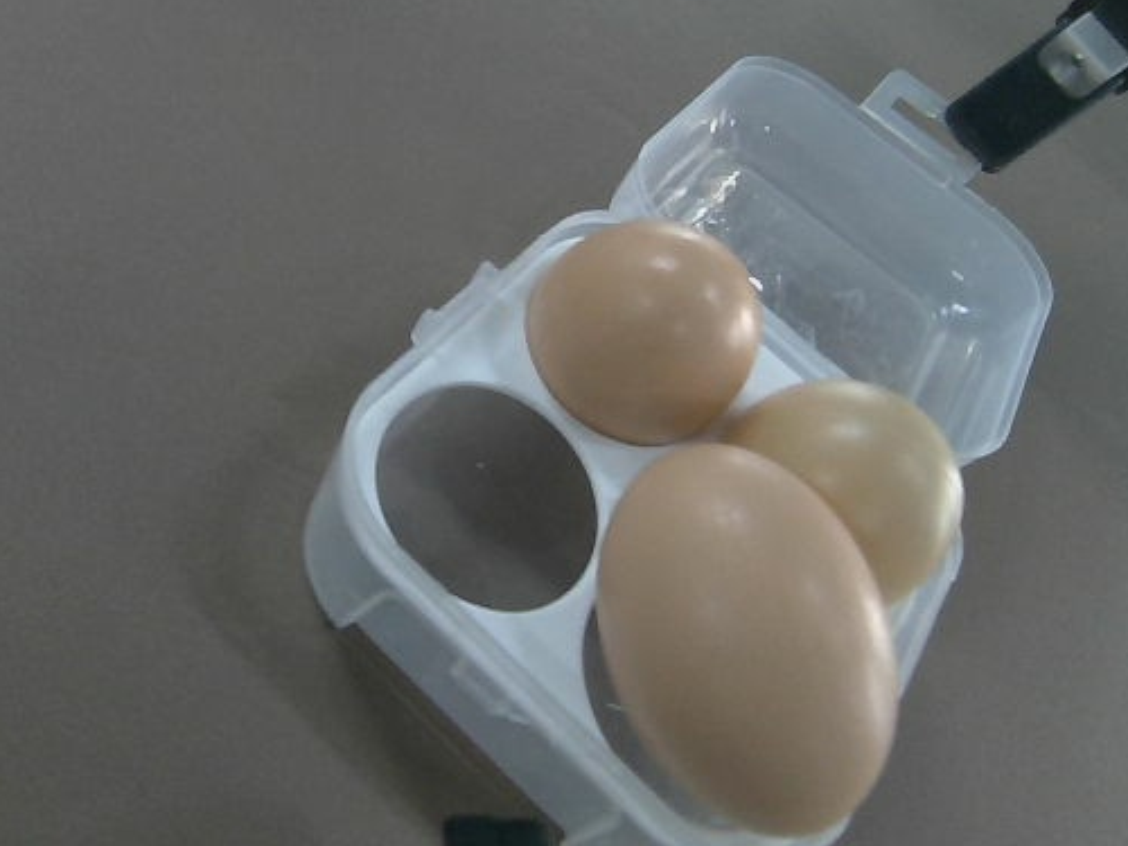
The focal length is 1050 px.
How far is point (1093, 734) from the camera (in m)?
0.233
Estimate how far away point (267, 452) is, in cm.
20.4
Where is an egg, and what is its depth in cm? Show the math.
Location: (750, 662)
Endpoints: (623, 703), (871, 578)
Size in the image = sqrt((871 - 623)^2 + (703 - 578)^2) = 278 px
Real size: about 4.1 cm
Distance from the camera = focal length * real size / size in the image = 1050 * 4.1 / 278 = 15.5 cm
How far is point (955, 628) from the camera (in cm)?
23.7
